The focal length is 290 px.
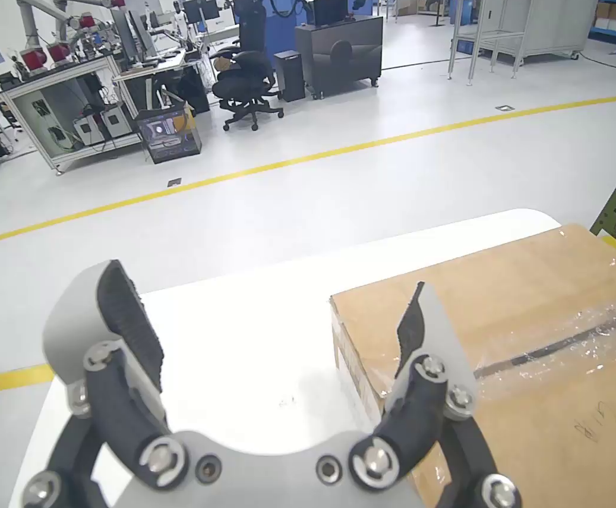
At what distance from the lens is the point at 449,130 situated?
7.855 feet

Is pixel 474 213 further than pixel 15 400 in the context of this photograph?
Yes

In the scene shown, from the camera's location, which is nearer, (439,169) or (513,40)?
(439,169)

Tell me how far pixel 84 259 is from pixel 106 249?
0.14m

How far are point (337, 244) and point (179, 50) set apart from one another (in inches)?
124.96

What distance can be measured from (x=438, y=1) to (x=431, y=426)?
8272 millimetres

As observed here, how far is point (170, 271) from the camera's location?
1.50 m

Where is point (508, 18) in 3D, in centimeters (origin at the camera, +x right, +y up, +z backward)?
(209.2, 245.7, -305.9)

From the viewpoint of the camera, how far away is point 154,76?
2.49m

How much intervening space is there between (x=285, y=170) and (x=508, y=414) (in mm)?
2137

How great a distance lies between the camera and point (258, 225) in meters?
1.73

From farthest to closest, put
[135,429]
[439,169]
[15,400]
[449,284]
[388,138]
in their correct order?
[388,138]
[439,169]
[15,400]
[449,284]
[135,429]

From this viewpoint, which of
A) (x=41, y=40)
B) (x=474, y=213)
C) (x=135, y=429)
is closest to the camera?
(x=135, y=429)

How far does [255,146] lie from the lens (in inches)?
101.79

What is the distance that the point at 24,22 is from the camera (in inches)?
87.85

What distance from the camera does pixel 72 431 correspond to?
0.216 ft

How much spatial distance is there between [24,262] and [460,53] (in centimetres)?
529.2

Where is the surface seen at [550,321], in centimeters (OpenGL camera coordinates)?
(21.8, -6.1, -26.6)

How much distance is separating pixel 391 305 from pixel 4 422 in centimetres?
160.0

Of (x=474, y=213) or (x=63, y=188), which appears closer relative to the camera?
(x=474, y=213)

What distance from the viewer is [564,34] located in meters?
3.26

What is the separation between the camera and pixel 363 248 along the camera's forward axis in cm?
59.6

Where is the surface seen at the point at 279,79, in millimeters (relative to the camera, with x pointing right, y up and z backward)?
(-329, 2019, -3326)
